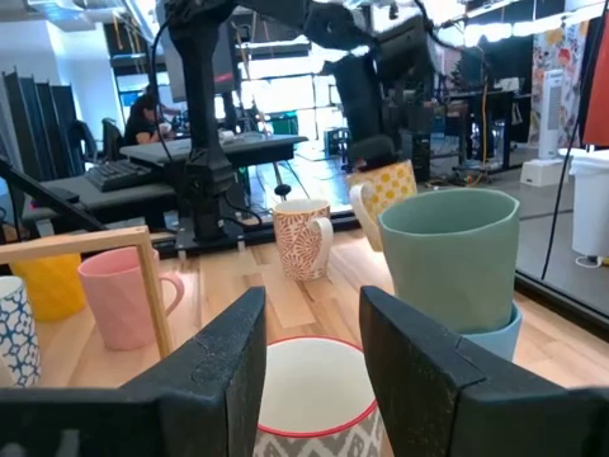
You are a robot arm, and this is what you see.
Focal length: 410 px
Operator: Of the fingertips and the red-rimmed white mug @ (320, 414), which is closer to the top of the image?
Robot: The fingertips
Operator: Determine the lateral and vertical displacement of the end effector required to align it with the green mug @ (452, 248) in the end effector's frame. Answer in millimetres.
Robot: 92 millimetres right, 40 millimetres down
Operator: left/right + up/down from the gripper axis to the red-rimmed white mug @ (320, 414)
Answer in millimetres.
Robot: 9 millimetres right, 98 millimetres down
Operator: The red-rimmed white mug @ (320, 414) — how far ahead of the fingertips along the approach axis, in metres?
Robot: 0.061 metres
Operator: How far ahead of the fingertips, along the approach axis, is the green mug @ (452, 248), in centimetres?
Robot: 13.0 centimetres
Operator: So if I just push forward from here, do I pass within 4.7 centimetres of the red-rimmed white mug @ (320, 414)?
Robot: Nope
